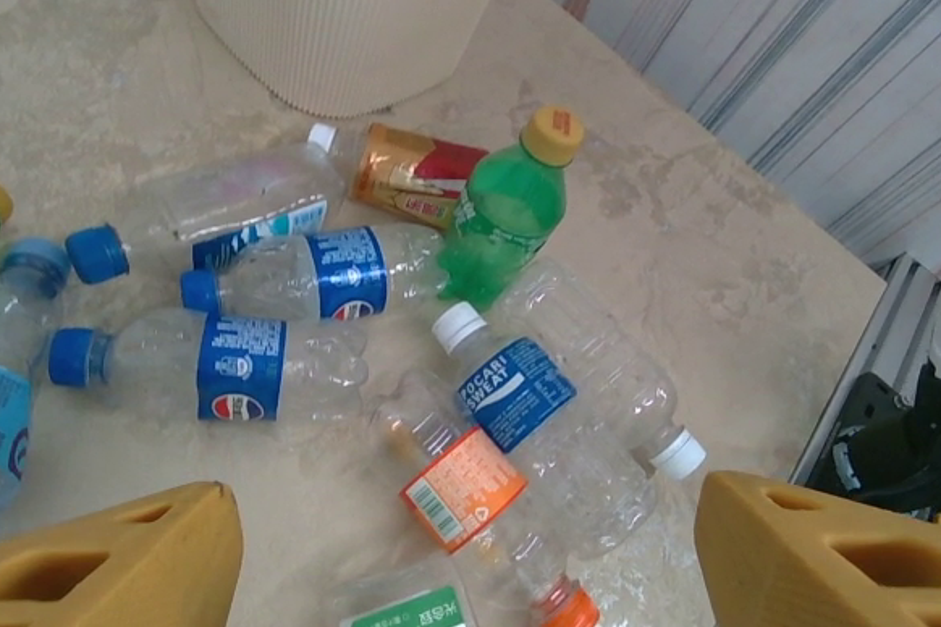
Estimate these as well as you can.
Relative to the gripper's fingertips, the more distant of the Pocari Sweat bottle at (571, 399) and the orange-labelled bottle at (472, 496) is the Pocari Sweat bottle.
The gripper is, relative to the green bottle at (505, 215) in this image, on the left.
Looking at the image, the Pocari Sweat bottle at (571, 399) is positioned relative to the green bottle at (505, 215) in this vertical direction: down.
